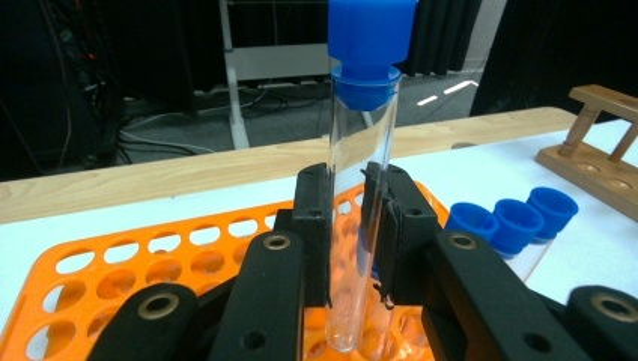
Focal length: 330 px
<question>Who's closer to the camera, the surface at x=628, y=197 or the surface at x=474, y=254? Format: JSON</question>
<answer>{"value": "surface at x=474, y=254"}</answer>
<question>Guess how far the blue cap @ x=369, y=51 is from the lens. [inches] A rough figure will do. Format: JSON</question>
<answer>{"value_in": 2}</answer>
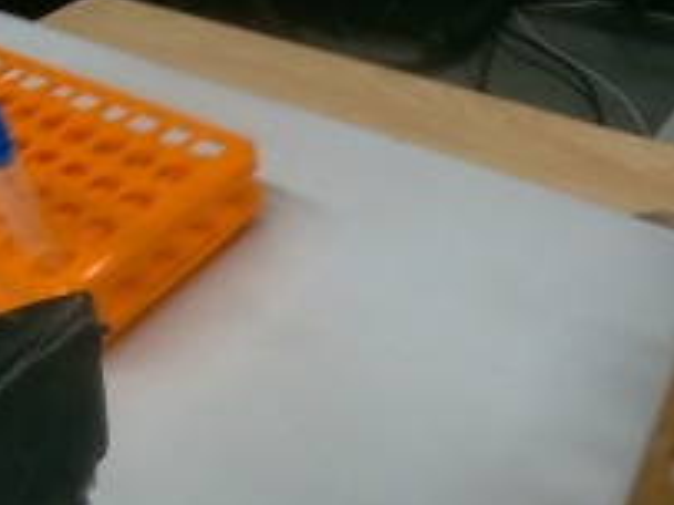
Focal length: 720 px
<question>Who's closer to the camera, the surface at x=546, y=443 or the orange rack @ x=121, y=164? Format: JSON</question>
<answer>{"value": "surface at x=546, y=443"}</answer>
<question>Guess how far the surface at x=101, y=101 is from the lens. [inches] A rough figure will do. Format: JSON</question>
<answer>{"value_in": 15}</answer>
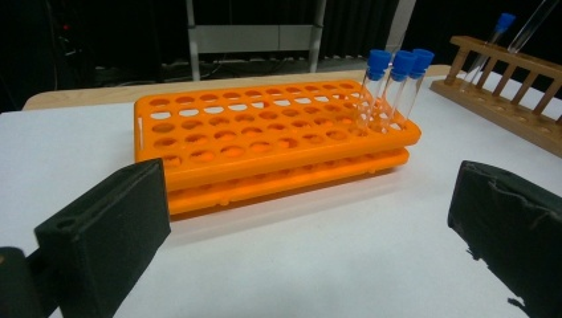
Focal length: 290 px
<question>Who's closer to the camera, the orange rack @ x=265, y=142 or the surface at x=183, y=45? Format: JSON</question>
<answer>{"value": "orange rack @ x=265, y=142"}</answer>
<question>Guess how far the surface at x=219, y=77 is from the lens. [inches] A rough figure will do. Format: JSON</question>
<answer>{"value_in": 76}</answer>
